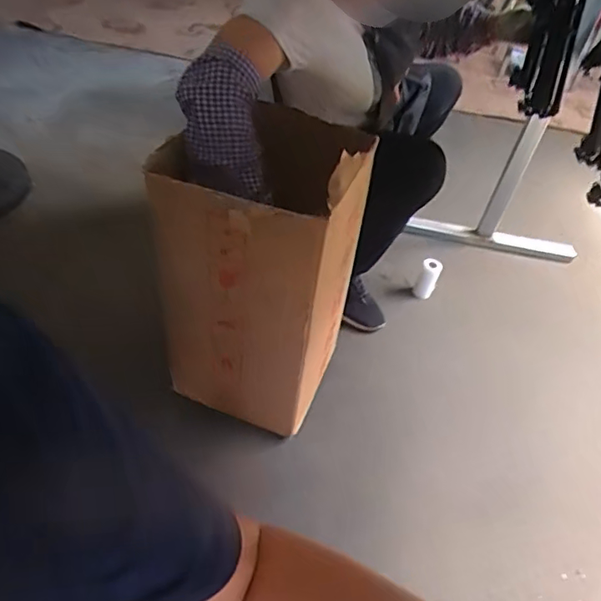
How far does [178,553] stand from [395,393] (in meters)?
1.121

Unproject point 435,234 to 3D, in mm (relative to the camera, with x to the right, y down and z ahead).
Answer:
(406, -198, 1585)

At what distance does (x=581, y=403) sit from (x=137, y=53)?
6.629 feet

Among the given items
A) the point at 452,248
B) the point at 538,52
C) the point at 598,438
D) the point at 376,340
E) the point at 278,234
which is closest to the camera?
the point at 278,234

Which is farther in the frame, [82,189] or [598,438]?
[82,189]

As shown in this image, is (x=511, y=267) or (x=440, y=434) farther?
(x=511, y=267)

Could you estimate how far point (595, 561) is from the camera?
38.95 inches

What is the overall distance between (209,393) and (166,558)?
0.772 m

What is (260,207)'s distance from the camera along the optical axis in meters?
0.709

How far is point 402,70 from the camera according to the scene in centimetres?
105.4

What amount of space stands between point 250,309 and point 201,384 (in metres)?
0.261

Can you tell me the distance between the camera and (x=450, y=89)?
125.7 cm

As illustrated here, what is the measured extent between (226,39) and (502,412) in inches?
40.25

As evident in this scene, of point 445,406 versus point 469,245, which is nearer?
point 445,406

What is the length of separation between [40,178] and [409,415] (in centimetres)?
125.9

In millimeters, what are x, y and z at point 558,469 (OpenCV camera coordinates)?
(568, 373, 1159)

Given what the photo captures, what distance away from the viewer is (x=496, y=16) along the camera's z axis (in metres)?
1.102

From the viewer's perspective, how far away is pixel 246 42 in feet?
2.641

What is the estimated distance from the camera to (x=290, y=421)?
1.014 metres

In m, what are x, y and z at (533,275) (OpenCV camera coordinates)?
(0.730, -0.077, 1.645)

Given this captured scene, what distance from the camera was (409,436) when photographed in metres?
1.283

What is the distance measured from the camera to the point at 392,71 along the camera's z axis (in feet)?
3.437

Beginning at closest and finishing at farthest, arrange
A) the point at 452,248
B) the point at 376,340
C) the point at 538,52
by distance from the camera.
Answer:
the point at 538,52 → the point at 376,340 → the point at 452,248
